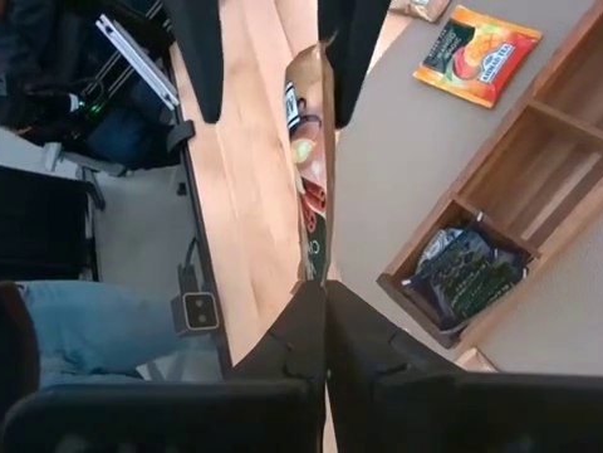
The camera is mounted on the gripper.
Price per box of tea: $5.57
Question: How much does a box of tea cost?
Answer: $5.57

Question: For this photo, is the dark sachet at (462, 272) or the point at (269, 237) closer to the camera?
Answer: The dark sachet at (462, 272)

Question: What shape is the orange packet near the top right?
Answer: It is a flat, roughly rectangular packet.

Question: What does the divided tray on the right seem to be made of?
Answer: It seems to be made of wood.

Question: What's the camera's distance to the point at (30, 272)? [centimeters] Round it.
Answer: 190 centimeters

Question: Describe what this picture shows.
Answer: A black gripper is around an upright sachet above a table, with a compartmented organizer holding dark packets to the right and a person's jean-clad leg at the lower left.

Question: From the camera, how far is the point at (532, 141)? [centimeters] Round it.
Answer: 30 centimeters

